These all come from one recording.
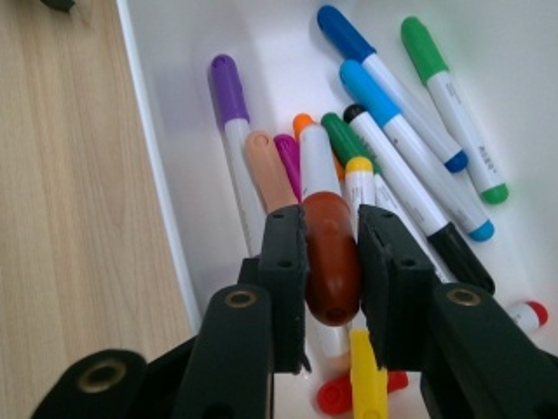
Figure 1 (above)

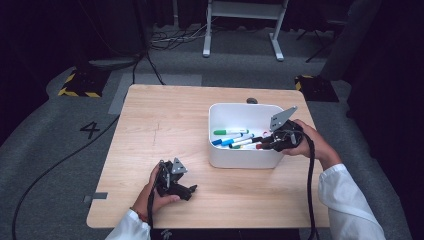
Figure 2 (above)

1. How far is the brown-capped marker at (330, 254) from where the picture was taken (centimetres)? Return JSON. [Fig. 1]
{"value_cm": 9.6}
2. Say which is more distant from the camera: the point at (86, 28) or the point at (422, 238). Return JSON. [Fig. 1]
{"value": "point at (86, 28)"}
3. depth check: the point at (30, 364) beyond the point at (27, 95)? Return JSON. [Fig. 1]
{"value": false}
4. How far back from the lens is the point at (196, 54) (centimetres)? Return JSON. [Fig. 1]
{"value_cm": 22.6}
